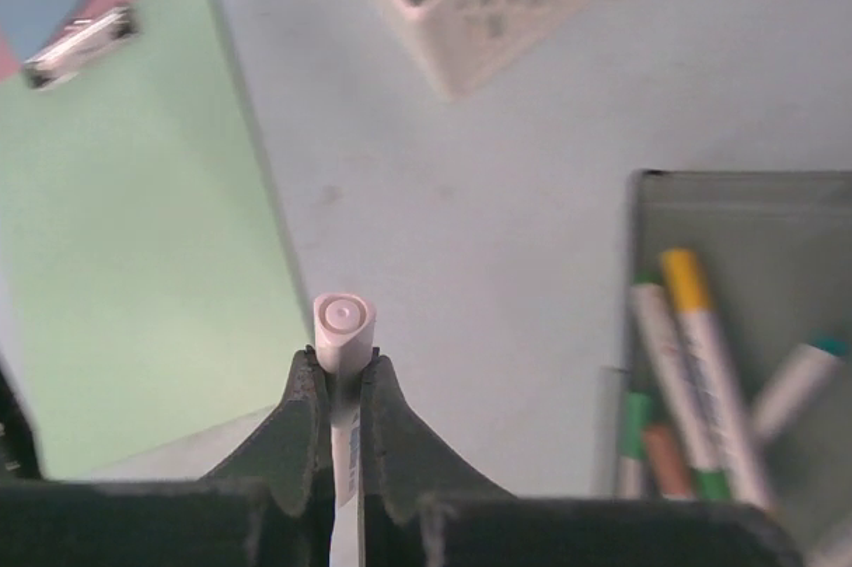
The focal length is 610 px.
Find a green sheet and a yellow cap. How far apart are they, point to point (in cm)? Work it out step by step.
Green sheet: at (161, 310), depth: about 39.7 cm
Yellow cap: at (681, 265), depth: about 28.1 cm
Difference in the image plane: about 28.1 cm
Depth difference = 39.7 - 28.1 = 11.6 cm
Total distance = sqrt(difference in the image plane^2 + depth difference^2) = sqrt(28.1^2 + 11.6^2) = 30.4 cm
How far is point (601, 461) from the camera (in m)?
0.299
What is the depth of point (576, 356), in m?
0.308
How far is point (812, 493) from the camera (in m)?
0.267
